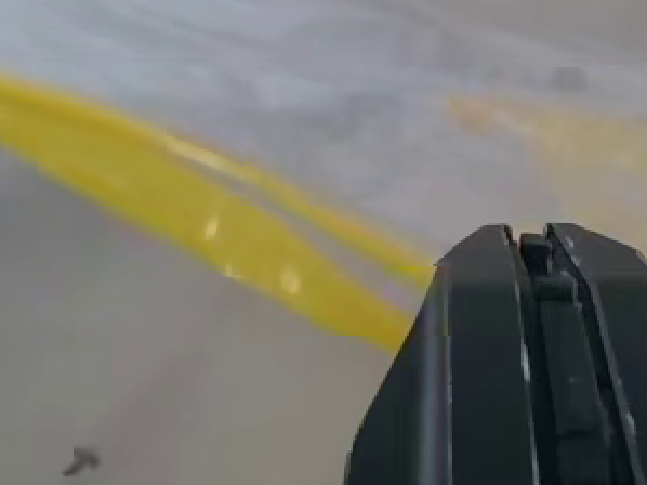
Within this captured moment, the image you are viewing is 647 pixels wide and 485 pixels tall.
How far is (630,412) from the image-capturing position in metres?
0.062

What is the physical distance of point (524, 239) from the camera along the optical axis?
87 mm

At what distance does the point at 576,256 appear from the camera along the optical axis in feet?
0.258

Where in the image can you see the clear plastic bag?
(474,109)

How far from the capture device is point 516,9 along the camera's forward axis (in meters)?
0.276

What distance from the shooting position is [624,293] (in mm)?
72

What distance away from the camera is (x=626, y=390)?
6.3 centimetres
